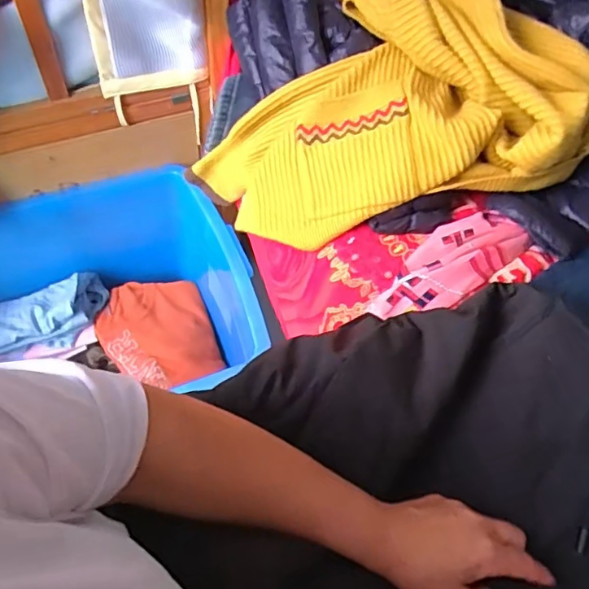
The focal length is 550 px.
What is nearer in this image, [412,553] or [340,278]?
[412,553]

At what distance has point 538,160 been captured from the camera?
0.622 metres

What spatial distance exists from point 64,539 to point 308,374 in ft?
0.850

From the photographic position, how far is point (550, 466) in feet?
1.605

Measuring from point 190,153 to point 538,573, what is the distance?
0.764 meters

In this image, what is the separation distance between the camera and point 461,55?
63.4 cm

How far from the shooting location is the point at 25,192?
0.876 metres

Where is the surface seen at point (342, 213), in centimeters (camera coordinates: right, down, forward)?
(5.8, -9.9, 66.1)

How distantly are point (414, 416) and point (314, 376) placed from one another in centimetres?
9.3

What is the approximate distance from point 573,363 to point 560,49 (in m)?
0.402

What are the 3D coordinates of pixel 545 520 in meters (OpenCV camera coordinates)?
(0.205, 0.184, 0.473)

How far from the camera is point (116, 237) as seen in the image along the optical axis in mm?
1002

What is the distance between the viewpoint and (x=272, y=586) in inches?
14.70

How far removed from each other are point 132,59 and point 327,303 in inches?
17.94

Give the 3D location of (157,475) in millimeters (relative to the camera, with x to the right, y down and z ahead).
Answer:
(-94, 122, 377)

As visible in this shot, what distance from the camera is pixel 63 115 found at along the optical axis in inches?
31.16

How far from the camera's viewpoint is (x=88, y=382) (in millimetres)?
347

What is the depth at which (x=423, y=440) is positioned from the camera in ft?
1.595

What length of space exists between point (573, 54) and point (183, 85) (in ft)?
1.783

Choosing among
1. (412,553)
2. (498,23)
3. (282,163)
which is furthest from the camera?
(282,163)

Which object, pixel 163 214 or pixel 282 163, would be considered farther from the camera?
pixel 163 214

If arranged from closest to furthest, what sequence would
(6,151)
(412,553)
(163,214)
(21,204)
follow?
(412,553)
(6,151)
(21,204)
(163,214)

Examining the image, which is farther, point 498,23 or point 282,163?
point 282,163
